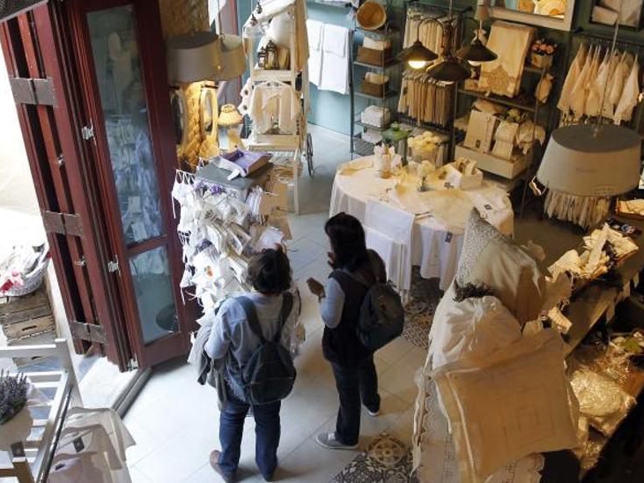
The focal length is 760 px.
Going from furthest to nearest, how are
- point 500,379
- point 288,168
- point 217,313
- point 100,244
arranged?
point 288,168 > point 100,244 > point 217,313 > point 500,379

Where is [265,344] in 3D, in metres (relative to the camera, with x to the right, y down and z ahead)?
(-0.29, 0.53, 3.90)

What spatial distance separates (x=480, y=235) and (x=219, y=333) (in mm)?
1409

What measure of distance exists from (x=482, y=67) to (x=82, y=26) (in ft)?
13.9

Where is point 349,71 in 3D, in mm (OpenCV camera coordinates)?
(302, -1889, 8517)

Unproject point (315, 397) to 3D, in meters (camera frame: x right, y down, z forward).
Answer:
(-0.04, 1.07, 5.23)

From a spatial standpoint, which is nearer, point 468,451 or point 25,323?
point 468,451

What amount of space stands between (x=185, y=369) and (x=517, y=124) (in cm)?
385

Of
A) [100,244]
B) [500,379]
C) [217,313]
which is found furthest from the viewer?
[100,244]

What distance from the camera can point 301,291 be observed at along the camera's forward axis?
6.36m

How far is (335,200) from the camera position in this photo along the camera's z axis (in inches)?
246

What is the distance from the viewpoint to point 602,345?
4690 millimetres

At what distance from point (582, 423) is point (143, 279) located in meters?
2.93

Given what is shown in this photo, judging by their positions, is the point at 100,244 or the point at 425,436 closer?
the point at 425,436

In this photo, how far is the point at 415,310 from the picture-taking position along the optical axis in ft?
20.2

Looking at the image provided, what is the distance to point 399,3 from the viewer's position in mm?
7957

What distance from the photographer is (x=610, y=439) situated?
178 inches

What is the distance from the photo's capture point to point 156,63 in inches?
181

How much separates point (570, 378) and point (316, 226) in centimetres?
339

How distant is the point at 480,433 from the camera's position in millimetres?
3196

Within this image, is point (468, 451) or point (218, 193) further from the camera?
point (218, 193)

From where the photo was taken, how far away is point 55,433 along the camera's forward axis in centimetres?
272

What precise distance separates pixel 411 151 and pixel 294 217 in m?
1.30
